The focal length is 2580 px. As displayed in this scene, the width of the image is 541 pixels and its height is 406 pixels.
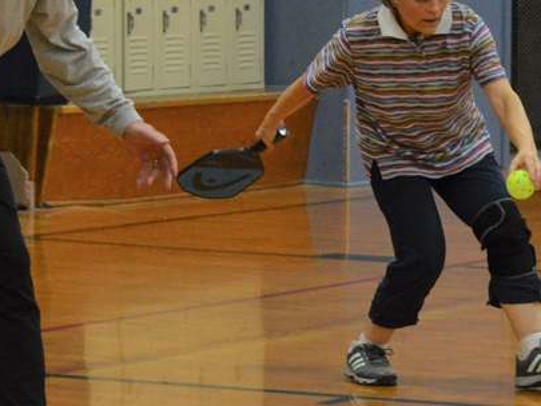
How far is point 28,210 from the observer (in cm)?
1288

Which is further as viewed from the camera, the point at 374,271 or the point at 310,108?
the point at 310,108

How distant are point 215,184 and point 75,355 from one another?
1.48 m

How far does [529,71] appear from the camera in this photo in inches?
614

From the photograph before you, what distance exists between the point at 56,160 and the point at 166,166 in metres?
7.07

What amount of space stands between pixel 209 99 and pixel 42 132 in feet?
3.64

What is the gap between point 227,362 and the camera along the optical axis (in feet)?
27.7

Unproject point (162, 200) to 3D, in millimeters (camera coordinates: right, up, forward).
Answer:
(-566, 11, 13507)

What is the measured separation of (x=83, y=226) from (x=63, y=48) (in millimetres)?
6304

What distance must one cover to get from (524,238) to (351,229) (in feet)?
14.7

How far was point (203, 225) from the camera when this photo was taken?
12486 mm

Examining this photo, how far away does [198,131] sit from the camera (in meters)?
13.7

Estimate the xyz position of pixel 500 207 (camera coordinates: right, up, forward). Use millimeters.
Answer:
(689, -14, 7740)

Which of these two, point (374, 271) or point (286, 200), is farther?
point (286, 200)

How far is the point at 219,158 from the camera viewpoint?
24.3ft

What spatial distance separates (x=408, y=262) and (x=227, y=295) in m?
2.27

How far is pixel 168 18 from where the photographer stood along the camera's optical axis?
547 inches

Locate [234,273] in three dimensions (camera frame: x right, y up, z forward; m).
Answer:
(-0.15, -0.29, 10.72)

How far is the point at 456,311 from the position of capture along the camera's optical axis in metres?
9.59

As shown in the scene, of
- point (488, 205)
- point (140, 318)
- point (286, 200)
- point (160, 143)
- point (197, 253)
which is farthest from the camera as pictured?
point (286, 200)

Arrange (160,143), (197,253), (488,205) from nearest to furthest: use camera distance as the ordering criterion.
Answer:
(160,143)
(488,205)
(197,253)

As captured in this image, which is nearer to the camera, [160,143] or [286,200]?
[160,143]

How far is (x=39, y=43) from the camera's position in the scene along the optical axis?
242 inches
